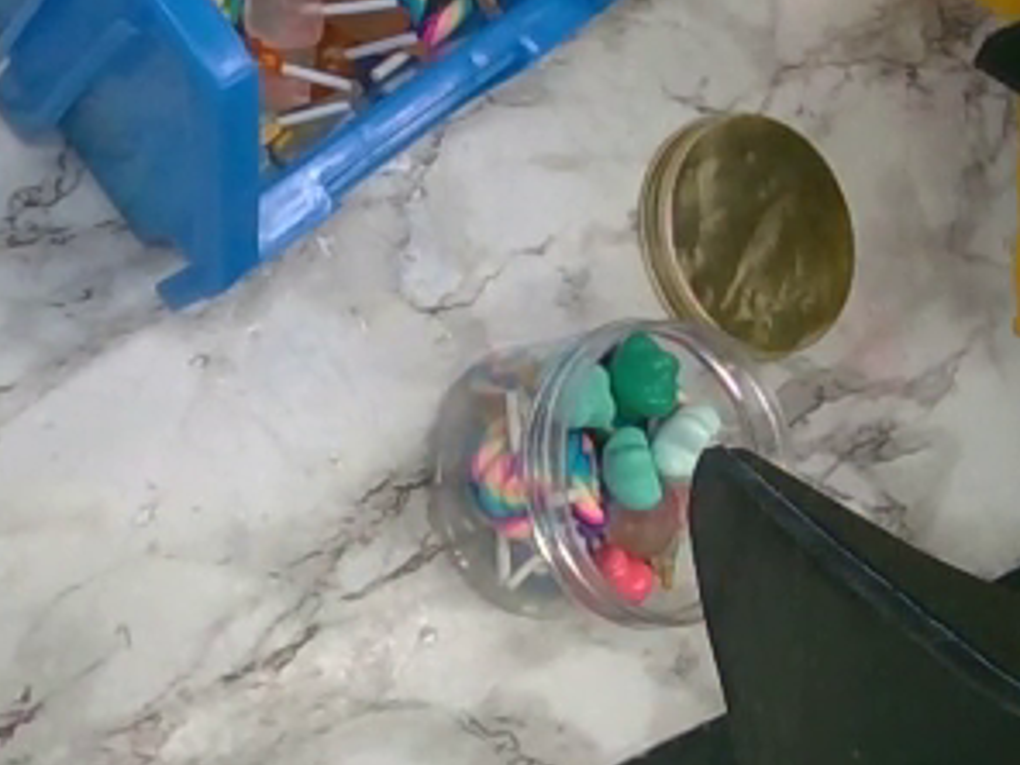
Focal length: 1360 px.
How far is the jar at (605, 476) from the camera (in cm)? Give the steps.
True size ≈ 7.7 cm
Opposite edges: (599, 610), (613, 324)
Size in the image = sqrt((613 - 599)^2 + (610 - 324)^2) = 286 px
Distance = focal length * true size / size in the image = 1360 * 7.7 / 286 = 36.6 cm
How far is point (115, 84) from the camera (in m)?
0.291
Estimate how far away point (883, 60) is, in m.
0.505
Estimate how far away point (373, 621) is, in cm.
37.8
